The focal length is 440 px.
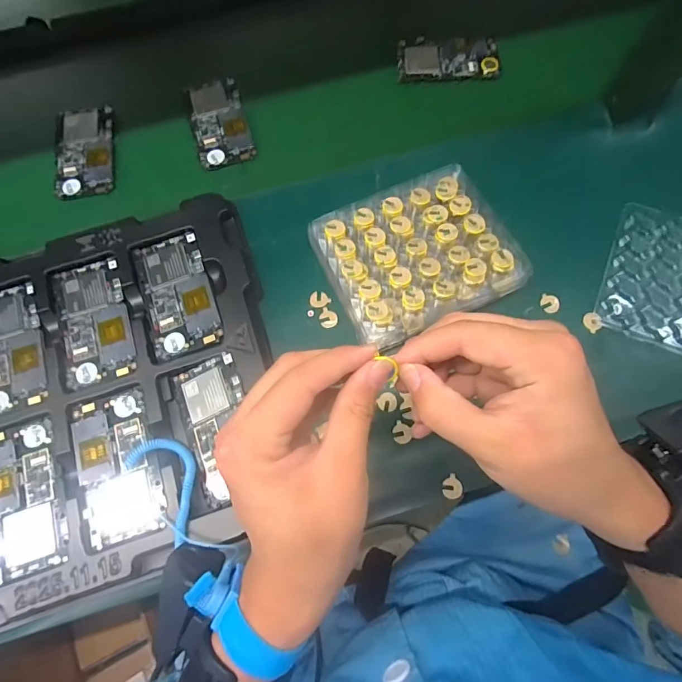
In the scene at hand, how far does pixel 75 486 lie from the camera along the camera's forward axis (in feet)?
1.260

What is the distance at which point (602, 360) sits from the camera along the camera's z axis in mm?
423

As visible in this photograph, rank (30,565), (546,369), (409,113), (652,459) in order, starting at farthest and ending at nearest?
(409,113)
(30,565)
(652,459)
(546,369)

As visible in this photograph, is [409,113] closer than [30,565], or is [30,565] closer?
[30,565]

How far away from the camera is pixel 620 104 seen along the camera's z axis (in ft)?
1.549

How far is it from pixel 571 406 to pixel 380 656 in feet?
0.751

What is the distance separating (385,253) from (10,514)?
1.315 feet

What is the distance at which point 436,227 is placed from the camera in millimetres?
431

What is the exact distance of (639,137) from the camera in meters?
0.478

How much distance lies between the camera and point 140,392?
406 mm

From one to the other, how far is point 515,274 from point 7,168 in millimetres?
560

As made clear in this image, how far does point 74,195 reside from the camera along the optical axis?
19.47 inches

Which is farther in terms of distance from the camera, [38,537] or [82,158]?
[82,158]

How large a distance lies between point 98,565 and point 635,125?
670 millimetres

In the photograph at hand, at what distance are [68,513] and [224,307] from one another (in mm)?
221

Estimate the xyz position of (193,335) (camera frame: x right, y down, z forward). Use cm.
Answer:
(-13.8, -0.6, 41.5)

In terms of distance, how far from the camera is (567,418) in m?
0.216

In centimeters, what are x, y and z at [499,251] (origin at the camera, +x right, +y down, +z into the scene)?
(14.8, -8.4, 41.4)

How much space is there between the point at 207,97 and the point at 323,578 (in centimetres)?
53.6

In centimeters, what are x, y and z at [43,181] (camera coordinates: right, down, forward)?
(-33.5, -18.0, 49.8)

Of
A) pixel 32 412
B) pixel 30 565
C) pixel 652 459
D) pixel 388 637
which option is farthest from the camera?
pixel 32 412

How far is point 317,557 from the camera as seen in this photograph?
21.7 cm

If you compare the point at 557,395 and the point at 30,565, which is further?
the point at 30,565
